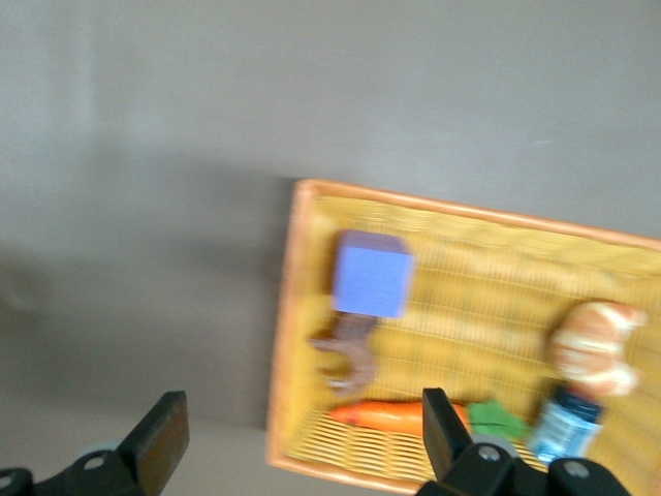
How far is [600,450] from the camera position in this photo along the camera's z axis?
423 millimetres

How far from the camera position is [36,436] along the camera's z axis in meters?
0.450

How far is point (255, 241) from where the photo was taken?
0.412 metres

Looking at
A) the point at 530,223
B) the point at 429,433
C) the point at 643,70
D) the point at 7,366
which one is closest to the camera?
the point at 429,433

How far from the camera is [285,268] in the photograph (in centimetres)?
41.6

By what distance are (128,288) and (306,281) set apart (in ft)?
0.661

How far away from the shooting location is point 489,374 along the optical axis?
41.9 centimetres

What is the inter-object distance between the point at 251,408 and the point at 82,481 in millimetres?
361

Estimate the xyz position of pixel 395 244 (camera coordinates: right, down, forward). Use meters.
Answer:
(0.057, -0.005, 0.368)

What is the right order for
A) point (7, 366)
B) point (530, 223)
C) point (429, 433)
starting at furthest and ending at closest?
point (7, 366)
point (530, 223)
point (429, 433)

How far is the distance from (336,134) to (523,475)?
34.2 cm

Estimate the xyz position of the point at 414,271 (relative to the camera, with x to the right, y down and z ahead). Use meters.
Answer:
(0.082, 0.022, 0.403)

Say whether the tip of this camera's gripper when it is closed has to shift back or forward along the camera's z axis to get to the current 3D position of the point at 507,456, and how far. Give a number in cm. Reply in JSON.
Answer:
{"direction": "back", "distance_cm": 6.1}

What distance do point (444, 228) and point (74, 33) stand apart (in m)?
0.408

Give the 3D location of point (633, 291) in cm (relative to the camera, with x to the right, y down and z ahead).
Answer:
(30.2, 4.3, 39.8)

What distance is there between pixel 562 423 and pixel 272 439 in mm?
286

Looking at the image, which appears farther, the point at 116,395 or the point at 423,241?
the point at 116,395

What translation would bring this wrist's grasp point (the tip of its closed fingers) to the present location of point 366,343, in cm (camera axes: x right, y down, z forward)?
(4.3, 3.3, 23.3)

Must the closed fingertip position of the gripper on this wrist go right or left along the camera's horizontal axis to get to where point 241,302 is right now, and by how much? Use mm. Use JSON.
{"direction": "left", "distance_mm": 86}

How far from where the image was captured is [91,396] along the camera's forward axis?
1.447 ft

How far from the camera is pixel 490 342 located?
413 millimetres

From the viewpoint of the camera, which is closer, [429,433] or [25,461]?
[429,433]

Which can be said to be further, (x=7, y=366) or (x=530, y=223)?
(x=7, y=366)

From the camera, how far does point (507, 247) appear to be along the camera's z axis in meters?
0.391

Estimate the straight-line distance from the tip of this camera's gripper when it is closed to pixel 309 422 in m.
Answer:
0.274

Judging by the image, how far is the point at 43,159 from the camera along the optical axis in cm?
40.8

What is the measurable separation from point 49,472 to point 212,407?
0.212m
